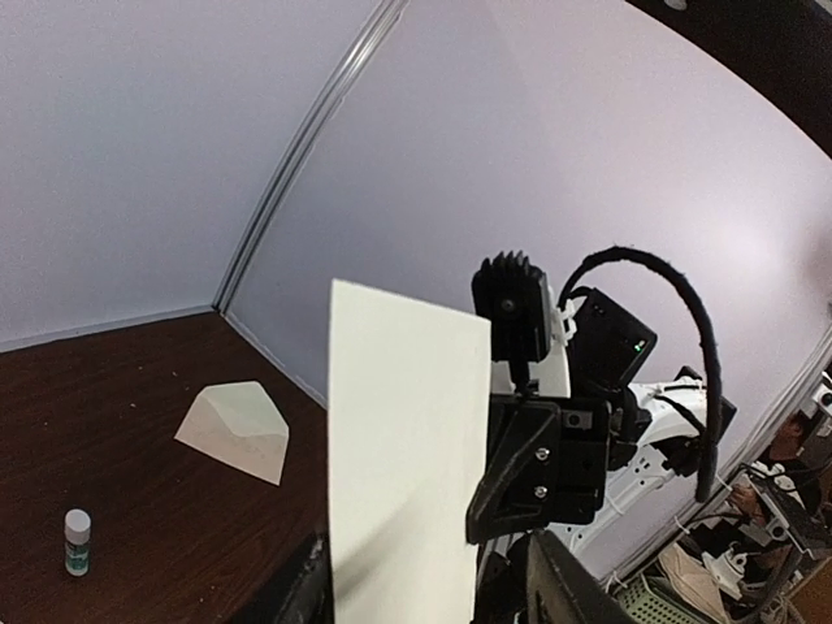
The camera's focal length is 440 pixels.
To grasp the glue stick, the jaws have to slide left.
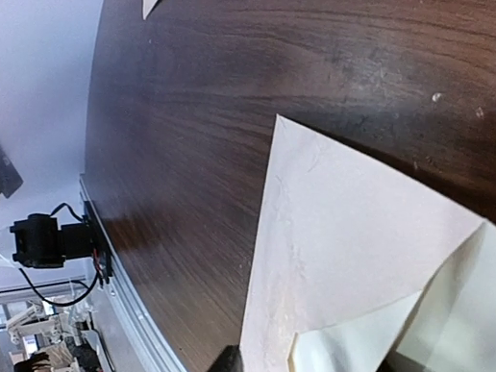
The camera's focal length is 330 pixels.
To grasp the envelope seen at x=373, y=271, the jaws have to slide right.
